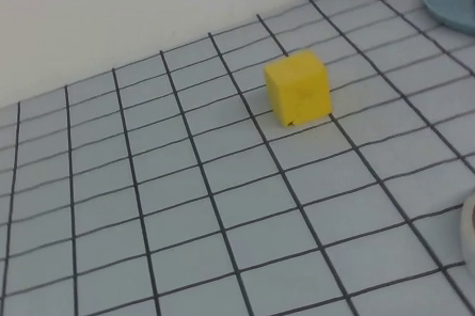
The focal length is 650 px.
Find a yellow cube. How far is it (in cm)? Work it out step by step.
Location: (296, 78)
Opposite edges: (288, 57), (309, 119)
Size in the image = sqrt((309 - 288)^2 + (119 - 57)^2) = 65 px
True size: about 4.8 cm
Distance from the camera = focal length * true size / size in the image = 650 * 4.8 / 65 = 48.0 cm
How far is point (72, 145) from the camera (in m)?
0.562
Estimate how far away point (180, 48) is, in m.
0.649
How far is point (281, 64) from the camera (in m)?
0.473
